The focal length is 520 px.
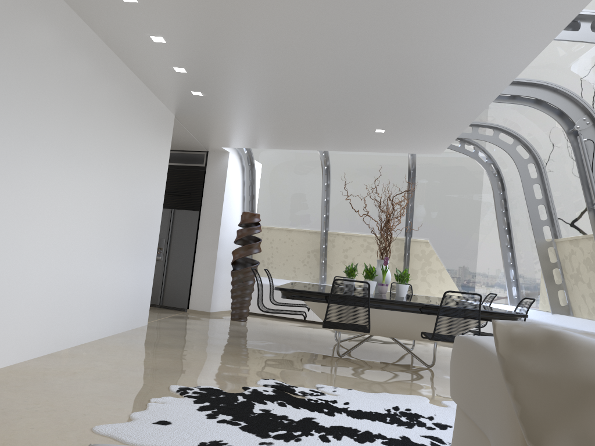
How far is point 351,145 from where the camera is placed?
780cm

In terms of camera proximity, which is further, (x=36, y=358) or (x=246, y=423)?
(x=36, y=358)

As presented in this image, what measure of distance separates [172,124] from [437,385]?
4779 millimetres

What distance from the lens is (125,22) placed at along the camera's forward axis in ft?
14.6

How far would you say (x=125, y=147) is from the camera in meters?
5.65

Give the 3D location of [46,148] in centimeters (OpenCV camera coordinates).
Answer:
(-200, -60, 411)

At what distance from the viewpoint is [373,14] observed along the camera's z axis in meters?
3.85

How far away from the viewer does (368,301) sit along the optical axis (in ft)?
15.5

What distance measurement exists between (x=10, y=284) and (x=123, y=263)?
2.09 m

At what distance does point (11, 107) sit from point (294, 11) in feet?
7.11

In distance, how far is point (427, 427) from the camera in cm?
341

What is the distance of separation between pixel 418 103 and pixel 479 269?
14.4ft

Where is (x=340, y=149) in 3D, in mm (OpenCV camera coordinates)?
(674, -1160, 8132)

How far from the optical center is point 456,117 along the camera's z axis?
5966 millimetres

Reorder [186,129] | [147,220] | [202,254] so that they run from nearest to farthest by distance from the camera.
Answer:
1. [147,220]
2. [186,129]
3. [202,254]

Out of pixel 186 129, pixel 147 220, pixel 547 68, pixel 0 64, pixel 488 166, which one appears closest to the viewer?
pixel 0 64

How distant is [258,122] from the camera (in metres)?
7.10

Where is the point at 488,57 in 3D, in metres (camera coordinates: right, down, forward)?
(1.61, -1.40, 4.34)

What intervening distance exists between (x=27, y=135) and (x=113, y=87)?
1.53 meters

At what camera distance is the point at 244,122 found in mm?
7180

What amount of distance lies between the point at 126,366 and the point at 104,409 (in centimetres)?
125

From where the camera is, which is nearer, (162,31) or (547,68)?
(162,31)

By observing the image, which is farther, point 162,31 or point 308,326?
point 308,326
